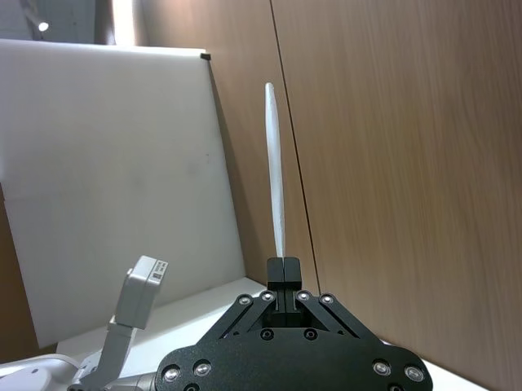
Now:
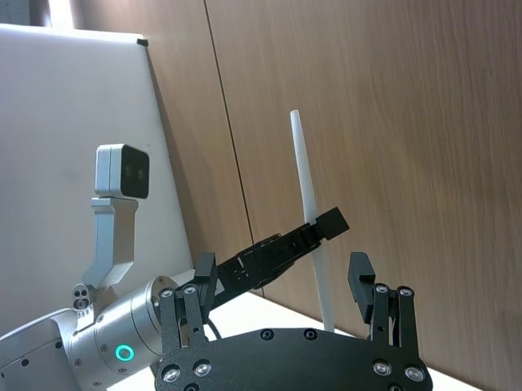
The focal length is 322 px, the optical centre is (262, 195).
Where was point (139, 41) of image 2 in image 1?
[201, 55]
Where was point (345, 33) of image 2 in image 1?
[431, 47]
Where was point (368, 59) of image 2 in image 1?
[457, 73]
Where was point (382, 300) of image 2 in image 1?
on the gripper
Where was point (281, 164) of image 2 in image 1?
[350, 177]
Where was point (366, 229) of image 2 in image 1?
[446, 247]
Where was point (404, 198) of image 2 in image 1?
[495, 217]
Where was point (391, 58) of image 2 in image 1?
[485, 72]
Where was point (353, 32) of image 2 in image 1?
[440, 46]
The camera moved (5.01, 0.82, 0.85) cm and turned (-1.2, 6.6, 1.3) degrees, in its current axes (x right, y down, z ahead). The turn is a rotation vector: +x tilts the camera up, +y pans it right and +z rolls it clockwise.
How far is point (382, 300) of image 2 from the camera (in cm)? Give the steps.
Match in image 1: it moves with the camera, so can't triangulate
Estimated depth: about 14.5 cm
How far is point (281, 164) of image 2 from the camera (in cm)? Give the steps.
Match in image 1: (350, 177)
Lens distortion: small
With the camera's turn undone = (350, 177) rotated by (1.2, -6.6, -1.3) degrees = (311, 169)
Shift in x = 311 - 281 = 30 px
Pixels from centre = 311 - 262 = 49 px
Depth = (focal length * move right - pixels from centre * move ahead) / shift = (322 * 5.01 - 49 * 0.85) / 30 = (1613.22 - 41.65) / 30 = 1571.57 / 30 = 52.4 cm
